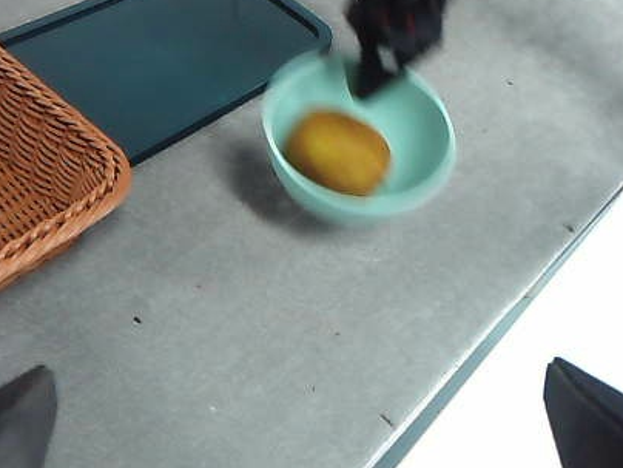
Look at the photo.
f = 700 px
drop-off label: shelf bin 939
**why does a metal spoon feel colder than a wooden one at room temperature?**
metal conducts heat away from your hand faster than wood does.

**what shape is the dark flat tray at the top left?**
it looks rectangular with rounded corners.

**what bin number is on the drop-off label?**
bin 939

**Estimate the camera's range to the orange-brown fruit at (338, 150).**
456 millimeters.

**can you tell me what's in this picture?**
a dark gripper is over a mint green bowl holding a yellow-brown rounded item, on a grey surface with a woven basket and a dark tray nearby.

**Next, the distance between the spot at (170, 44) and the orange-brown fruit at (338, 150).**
201 millimeters.

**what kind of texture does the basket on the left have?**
a woven, wicker-like texture

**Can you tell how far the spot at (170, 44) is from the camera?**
568 millimeters.

